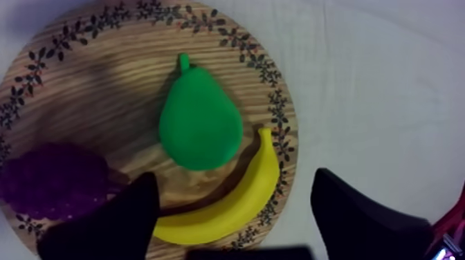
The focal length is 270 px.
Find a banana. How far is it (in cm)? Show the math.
Pixel: (228, 208)
Endpoints: (177, 244), (276, 156)
Size in the image = sqrt((276 - 177)**2 + (244 - 156)**2) = 132 px
Real size ~ 13.6 cm
Depth = focal length * real size / size in the image = 270 * 13.6 / 132 = 27.8 cm
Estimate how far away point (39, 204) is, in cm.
16.8
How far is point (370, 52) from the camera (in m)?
0.347
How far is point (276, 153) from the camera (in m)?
0.295
